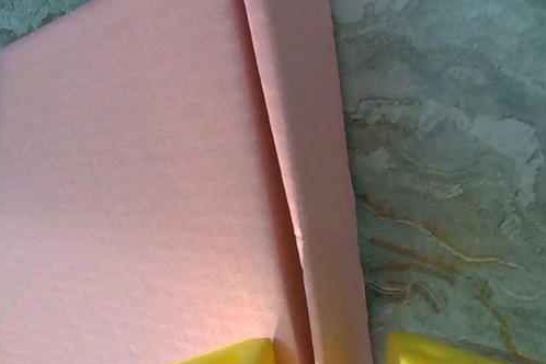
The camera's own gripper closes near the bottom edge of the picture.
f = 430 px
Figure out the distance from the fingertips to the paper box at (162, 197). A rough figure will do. 0.05 meters
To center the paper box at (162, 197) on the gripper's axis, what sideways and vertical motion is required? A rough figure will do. 0.04 meters to the left, 0.03 meters up
